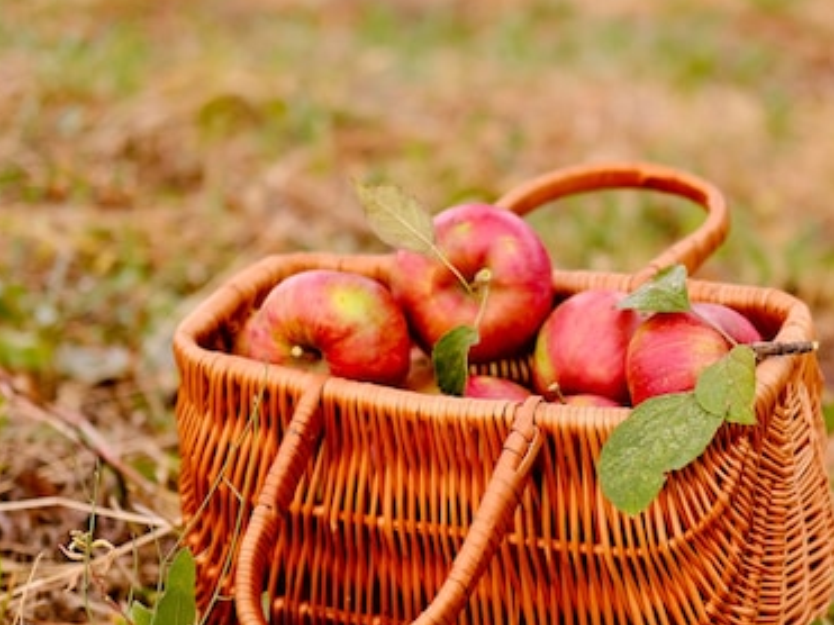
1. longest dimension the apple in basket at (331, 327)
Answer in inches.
I make the apple in basket at (331, 327) about 3.1 inches.
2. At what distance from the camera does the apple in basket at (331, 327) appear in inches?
Roughly 39.0 inches from the viewpoint.
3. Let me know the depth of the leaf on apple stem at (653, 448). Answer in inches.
It's 35.8 inches away.
